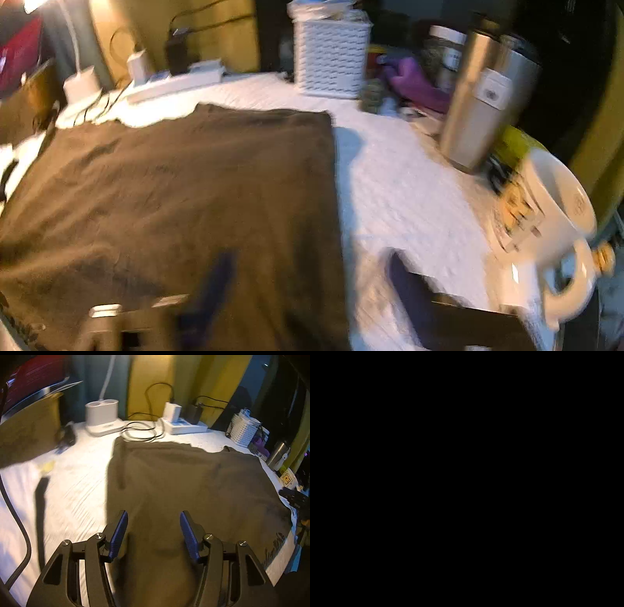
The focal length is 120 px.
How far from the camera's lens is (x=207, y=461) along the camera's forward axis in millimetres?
249

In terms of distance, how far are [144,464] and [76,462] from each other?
137 mm

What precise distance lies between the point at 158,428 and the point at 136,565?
0.35m

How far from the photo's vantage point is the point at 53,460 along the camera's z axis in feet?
0.59

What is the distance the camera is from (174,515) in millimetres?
159

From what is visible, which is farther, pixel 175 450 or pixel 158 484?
pixel 175 450

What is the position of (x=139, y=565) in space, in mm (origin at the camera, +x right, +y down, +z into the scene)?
(-16, 91, 108)

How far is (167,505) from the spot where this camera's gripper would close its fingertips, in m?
0.04

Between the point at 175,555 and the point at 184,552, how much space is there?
14mm

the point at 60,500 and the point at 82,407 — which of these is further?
the point at 82,407

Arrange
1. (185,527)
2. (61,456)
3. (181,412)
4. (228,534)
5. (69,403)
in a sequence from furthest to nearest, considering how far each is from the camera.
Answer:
(181,412) > (69,403) > (61,456) > (228,534) > (185,527)

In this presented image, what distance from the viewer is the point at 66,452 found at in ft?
0.67

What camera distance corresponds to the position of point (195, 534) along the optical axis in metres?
0.08

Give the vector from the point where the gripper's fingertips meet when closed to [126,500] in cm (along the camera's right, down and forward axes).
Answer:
(-3.8, -1.0, 2.9)

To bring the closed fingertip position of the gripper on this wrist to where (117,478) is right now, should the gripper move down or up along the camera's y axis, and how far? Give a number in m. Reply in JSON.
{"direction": "up", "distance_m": 0.042}

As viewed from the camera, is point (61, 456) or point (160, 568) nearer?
point (160, 568)

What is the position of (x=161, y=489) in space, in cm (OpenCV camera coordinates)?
(1.2, 1.0, 18.4)

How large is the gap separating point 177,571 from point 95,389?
0.42 metres

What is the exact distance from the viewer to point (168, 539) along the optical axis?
0.13 m

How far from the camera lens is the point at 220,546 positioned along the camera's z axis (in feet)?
0.21

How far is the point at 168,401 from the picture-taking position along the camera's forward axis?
0.30m

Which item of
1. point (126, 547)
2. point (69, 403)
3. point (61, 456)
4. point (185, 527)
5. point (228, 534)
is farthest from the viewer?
point (69, 403)

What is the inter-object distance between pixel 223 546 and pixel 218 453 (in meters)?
0.30

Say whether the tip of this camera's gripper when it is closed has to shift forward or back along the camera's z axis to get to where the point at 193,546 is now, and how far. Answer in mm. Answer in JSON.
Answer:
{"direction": "back", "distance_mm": 55}

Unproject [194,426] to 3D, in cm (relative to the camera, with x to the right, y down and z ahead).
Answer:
(13.3, -18.6, 34.8)

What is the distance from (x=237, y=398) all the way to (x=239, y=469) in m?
0.30

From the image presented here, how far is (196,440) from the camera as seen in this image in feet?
1.09
